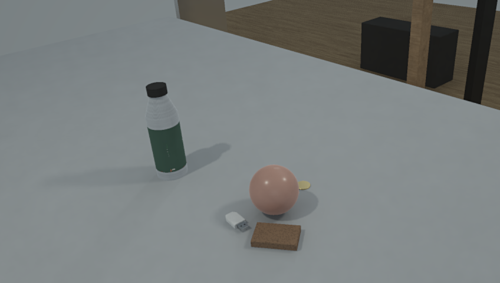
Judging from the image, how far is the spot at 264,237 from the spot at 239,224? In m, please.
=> Approximately 0.047 m.
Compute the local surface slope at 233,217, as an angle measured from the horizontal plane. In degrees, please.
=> Approximately 1 degree.
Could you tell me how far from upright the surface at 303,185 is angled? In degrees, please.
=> Approximately 90 degrees.
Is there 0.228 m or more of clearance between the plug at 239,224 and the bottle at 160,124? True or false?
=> False.
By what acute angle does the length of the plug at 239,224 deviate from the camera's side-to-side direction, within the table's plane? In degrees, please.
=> Approximately 55 degrees.
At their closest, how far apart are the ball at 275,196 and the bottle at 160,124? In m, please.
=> Approximately 0.141 m.
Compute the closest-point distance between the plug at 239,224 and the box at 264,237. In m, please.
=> Approximately 0.010 m.
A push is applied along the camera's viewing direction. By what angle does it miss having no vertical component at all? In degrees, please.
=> Approximately 28 degrees.
